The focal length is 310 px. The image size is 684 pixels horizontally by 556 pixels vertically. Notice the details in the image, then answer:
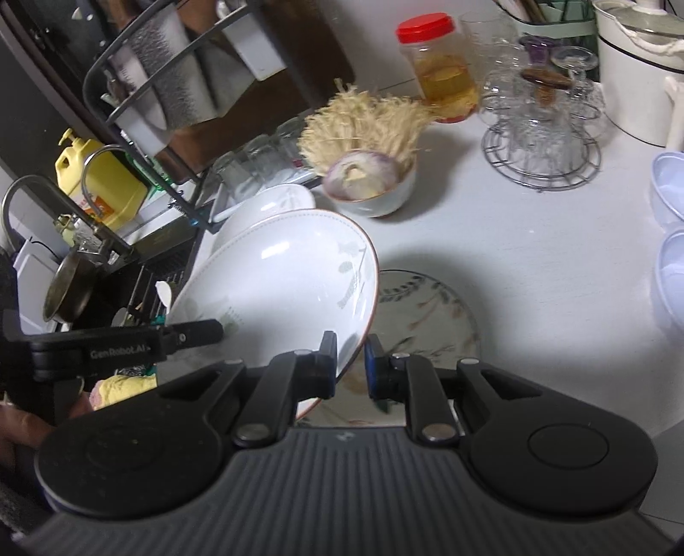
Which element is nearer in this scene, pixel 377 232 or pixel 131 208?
pixel 377 232

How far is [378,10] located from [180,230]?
0.593 metres

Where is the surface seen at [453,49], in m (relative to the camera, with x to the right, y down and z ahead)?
(0.157, -0.314, 0.371)

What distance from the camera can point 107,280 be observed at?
780mm

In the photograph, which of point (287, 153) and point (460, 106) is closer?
point (460, 106)

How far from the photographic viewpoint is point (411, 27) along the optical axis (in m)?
0.355

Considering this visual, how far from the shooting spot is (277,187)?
47.8 cm

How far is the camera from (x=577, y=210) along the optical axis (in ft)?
0.930

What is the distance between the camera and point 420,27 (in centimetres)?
34.8

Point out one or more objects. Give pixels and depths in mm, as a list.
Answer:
- plate (274, 291): 220 mm

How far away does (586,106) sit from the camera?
0.818ft

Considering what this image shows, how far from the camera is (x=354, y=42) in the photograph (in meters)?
0.436

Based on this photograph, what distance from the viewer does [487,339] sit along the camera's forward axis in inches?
10.21

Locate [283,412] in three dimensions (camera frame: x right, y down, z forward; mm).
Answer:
(-14, 33, 63)

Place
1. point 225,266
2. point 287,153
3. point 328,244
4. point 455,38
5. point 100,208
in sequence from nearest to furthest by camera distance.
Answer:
point 328,244 < point 225,266 < point 455,38 < point 287,153 < point 100,208

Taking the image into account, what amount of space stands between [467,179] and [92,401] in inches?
30.88

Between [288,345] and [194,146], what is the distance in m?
0.472

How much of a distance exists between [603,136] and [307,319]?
463 millimetres
